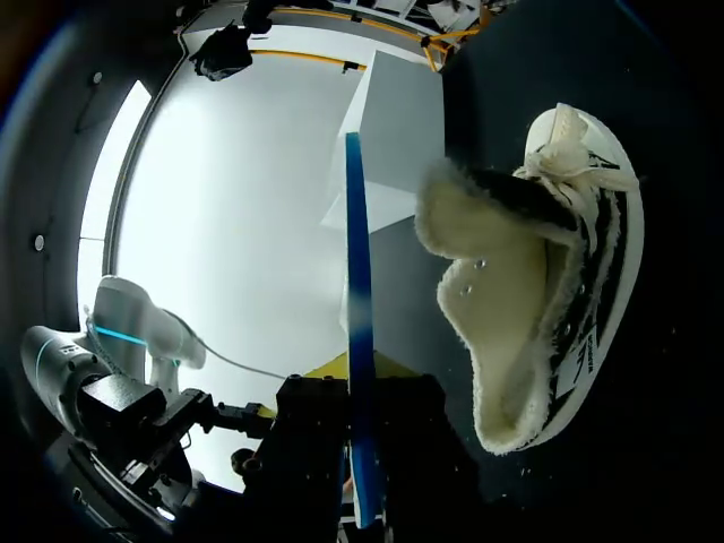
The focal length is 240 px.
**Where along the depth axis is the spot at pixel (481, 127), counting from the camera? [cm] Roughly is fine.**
25 centimetres

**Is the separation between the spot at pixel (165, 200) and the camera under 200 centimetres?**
Yes

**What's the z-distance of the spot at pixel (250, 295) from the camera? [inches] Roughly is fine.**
57 inches

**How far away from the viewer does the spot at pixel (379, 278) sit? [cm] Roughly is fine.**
55 centimetres

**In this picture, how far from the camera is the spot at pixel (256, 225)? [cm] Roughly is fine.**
142 centimetres

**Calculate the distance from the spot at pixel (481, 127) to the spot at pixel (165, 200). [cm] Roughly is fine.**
187 centimetres

